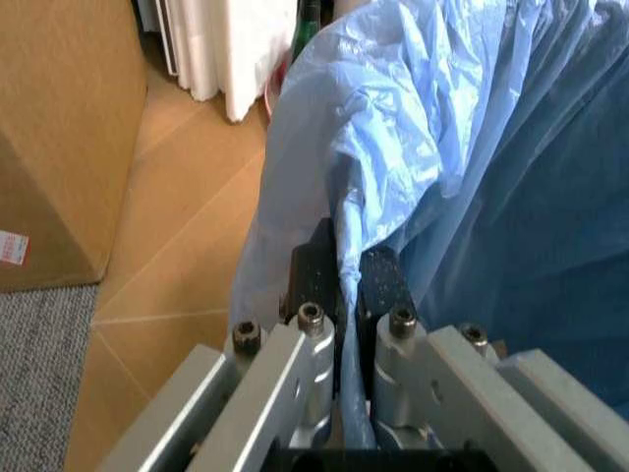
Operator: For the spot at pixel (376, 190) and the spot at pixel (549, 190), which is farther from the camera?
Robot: The spot at pixel (549, 190)
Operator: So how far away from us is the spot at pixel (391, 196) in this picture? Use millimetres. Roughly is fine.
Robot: 114mm
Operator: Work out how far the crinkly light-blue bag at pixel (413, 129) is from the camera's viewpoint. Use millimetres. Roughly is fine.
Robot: 116mm
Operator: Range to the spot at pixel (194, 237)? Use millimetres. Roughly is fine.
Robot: 478mm
